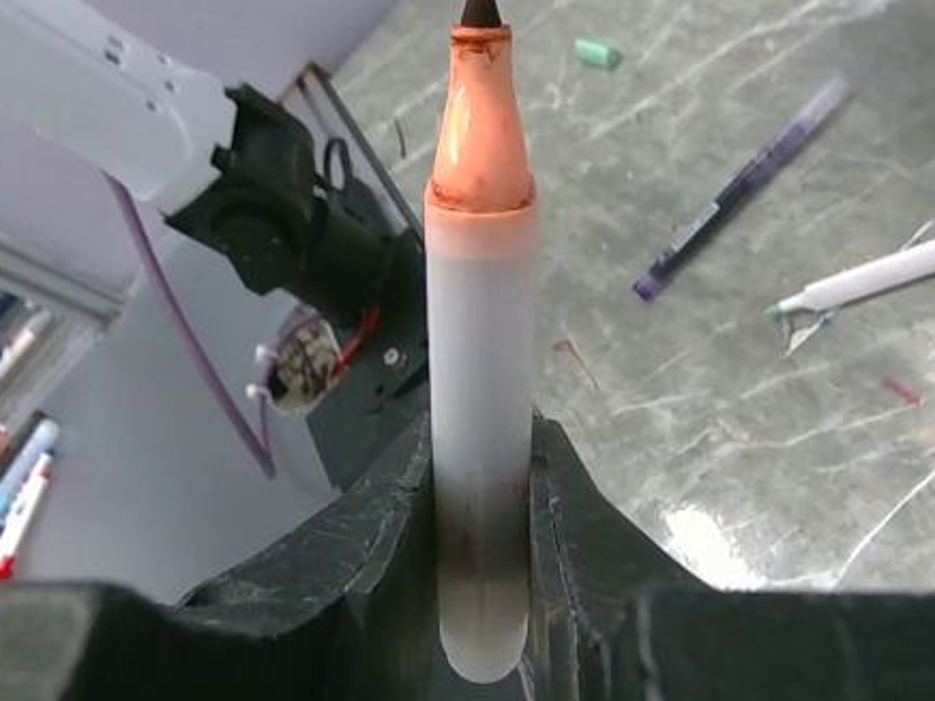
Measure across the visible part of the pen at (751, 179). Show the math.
Physical size ≈ 13.9 cm
Endpoints: (637, 294), (845, 86)
Size in pixels = √((845 − 637)² + (294 − 86)²) = 294 px
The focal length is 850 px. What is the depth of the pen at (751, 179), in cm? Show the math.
Depth = focal length × physical size / size in pixels = 850 × 13.9 / 294 = 40.2 cm
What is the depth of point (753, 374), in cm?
36.9
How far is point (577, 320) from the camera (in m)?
0.444
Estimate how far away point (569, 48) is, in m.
0.547
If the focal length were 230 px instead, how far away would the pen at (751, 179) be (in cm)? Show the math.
Depth = focal length × physical size / size in pixels = 230 × 13.9 / 294 = 10.9 cm
